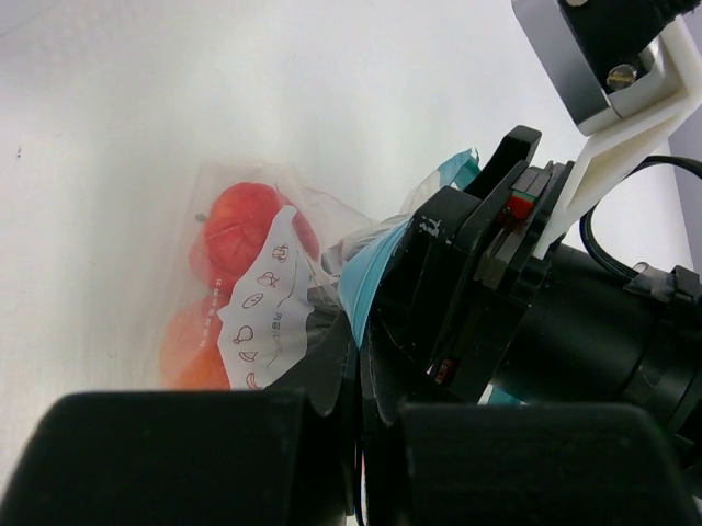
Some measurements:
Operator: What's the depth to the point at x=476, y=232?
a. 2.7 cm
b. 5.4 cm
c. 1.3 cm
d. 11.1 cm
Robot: d
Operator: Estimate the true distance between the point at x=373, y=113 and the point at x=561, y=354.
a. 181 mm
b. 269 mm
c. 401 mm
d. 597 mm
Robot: b
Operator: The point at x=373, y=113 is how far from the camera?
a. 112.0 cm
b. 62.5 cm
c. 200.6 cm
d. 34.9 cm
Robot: d
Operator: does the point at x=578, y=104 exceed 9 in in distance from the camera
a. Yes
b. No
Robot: b
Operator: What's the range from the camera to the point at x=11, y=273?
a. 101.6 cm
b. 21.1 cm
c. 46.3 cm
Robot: b
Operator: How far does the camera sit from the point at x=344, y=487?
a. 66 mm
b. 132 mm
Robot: a
